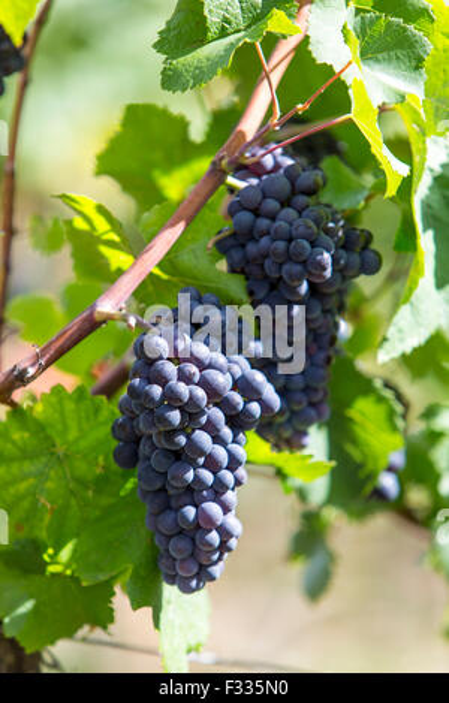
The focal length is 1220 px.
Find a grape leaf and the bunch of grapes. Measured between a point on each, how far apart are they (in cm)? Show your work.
Grape leaf: pixel (356, 433), depth ≈ 80.2 cm
Bunch of grapes: pixel (190, 444), depth ≈ 59.9 cm
Difference in the image plane ≈ 10.4 cm
Depth difference = 80.2 − 59.9 = 20.3 cm
Distance = √(difference in the image plane² + depth difference²) = √(10.4² + 20.3²) = 22.8 cm
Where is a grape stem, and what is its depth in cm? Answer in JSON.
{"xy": [121, 317], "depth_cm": 58.8}
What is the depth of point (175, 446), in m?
0.60
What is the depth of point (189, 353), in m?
0.60
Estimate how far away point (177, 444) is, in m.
0.60
